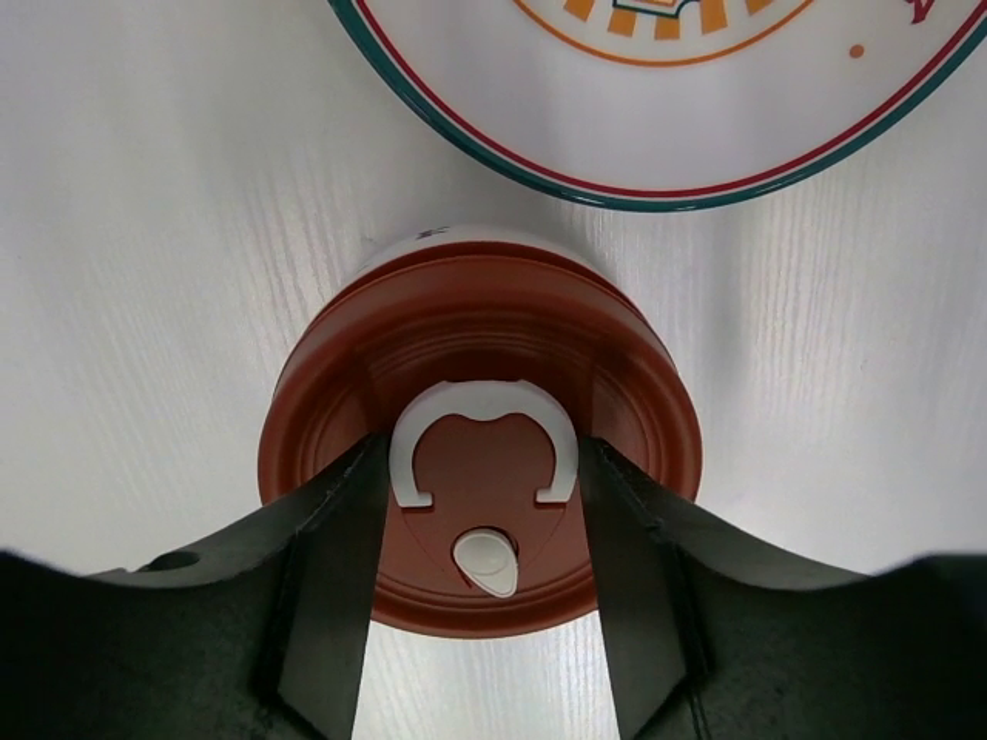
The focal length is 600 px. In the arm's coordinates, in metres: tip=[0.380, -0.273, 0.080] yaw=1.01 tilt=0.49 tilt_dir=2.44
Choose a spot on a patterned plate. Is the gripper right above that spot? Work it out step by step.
Patterned plate: at (614, 104)
Where the gripper would land: (488, 453)
Gap right in the picture ≈ 0.041 m
Gap up in the picture ≈ 0.082 m
Picture right, in the arm's axes = (cos(yaw), sin(yaw)) = (cos(1.01), sin(1.01)) = (0.532, 0.847)
Picture up, in the arm's axes = (-sin(yaw), cos(yaw)) = (-0.847, 0.532)
Move = gap right * picture right + gap up * picture up = 0.041 * (0.532, 0.847) + 0.082 * (-0.847, 0.532) = (-0.048, 0.078) m
Target = tip + move = (0.380, -0.273) + (-0.048, 0.078) = (0.332, -0.195) m
Length of the move = sqrt((-0.048)^2 + 0.078^2) = 0.092 m
Lined up (within 0.02 m)? 0.092 >= 0.02, so no
